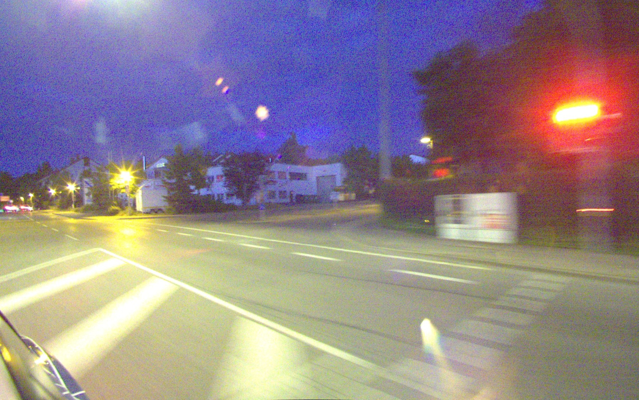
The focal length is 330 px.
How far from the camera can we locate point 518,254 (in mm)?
7988

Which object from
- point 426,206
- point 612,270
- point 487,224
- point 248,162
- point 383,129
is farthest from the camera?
point 248,162

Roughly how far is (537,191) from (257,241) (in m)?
9.43

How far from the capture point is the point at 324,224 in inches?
780

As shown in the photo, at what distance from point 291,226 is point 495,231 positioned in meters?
11.8

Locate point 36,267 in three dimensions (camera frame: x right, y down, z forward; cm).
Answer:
(-679, 162, 810)

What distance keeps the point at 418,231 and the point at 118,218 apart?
31.3 m

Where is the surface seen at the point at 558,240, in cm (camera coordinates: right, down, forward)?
(644, 107, 877)

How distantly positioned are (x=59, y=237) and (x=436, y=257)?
17.3 m

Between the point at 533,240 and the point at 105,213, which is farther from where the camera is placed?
the point at 105,213

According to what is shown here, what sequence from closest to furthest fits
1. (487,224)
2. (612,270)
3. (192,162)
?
1. (612,270)
2. (487,224)
3. (192,162)

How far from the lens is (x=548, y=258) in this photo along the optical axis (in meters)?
7.33

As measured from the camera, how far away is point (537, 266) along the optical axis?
6.86 metres

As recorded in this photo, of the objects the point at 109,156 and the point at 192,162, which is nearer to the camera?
the point at 192,162

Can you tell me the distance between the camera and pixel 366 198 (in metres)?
61.6

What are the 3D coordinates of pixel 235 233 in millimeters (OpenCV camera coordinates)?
(-3861, 1634, 16229)

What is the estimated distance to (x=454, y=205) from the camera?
1082 centimetres

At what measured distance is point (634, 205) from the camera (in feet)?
25.6

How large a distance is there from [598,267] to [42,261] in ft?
42.6

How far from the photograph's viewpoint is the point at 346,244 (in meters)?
11.5

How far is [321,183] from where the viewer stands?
199 ft

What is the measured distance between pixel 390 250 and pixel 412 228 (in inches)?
127

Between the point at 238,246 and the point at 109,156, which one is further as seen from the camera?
the point at 109,156
